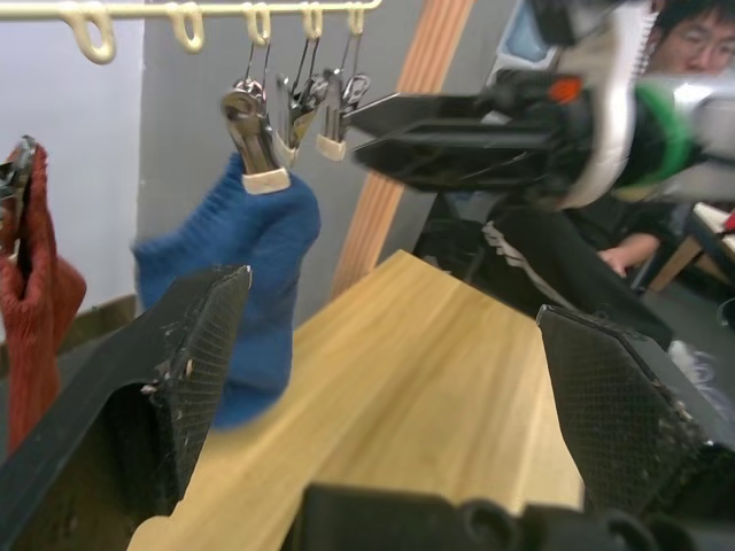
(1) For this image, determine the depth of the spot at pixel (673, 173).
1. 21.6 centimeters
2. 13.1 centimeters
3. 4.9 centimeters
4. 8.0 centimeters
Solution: 1
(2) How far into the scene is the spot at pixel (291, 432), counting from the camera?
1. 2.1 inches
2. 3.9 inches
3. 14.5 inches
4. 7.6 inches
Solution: 3
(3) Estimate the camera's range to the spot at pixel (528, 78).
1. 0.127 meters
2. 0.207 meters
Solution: 2
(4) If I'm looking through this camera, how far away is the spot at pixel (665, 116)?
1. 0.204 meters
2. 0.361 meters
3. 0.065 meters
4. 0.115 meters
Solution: 1
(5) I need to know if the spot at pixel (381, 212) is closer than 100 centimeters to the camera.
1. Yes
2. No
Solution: 1
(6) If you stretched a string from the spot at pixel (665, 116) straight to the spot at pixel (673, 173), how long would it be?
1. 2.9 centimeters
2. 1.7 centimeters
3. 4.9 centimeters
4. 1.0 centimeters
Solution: 1
